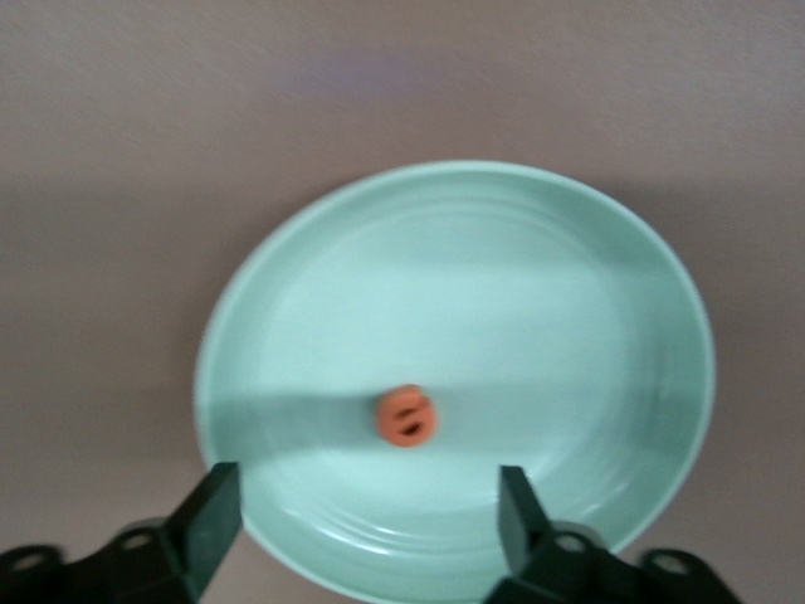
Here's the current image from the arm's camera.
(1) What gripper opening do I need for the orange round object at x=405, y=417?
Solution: 1.0 inches
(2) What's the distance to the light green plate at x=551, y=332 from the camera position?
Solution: 7.9 inches
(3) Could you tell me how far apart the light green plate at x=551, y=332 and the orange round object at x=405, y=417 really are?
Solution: 2.8 inches
